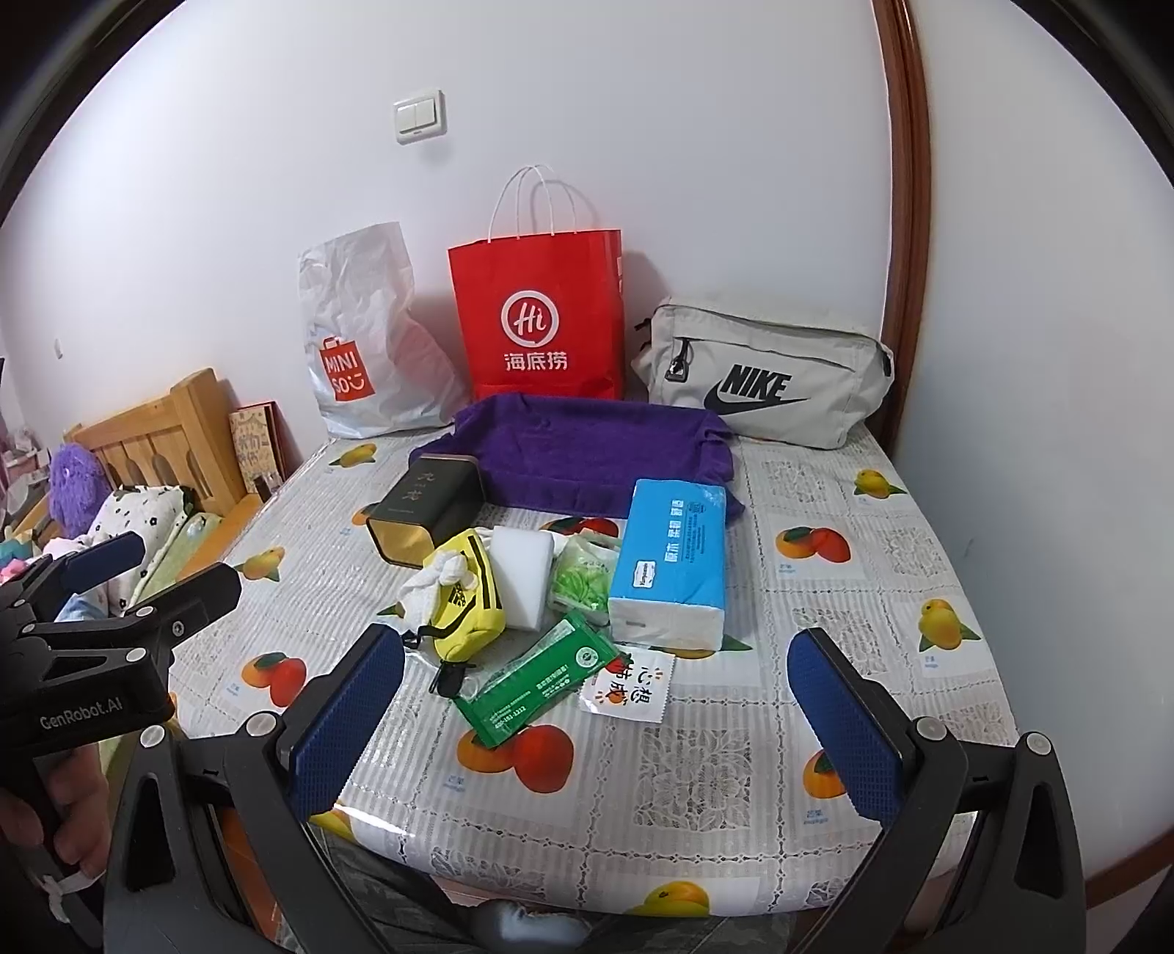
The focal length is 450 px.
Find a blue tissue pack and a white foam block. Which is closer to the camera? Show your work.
Blue tissue pack: at (666, 597), depth ≈ 32.1 cm
White foam block: at (519, 555), depth ≈ 35.9 cm
Comparison: 32.1 < 35.9
Answer: blue tissue pack
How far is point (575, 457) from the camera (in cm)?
58.1
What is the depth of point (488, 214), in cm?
61.4
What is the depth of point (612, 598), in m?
0.328
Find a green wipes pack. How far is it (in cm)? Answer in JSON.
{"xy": [572, 650], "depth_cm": 33.9}
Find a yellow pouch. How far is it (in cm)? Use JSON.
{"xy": [470, 617], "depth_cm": 31.5}
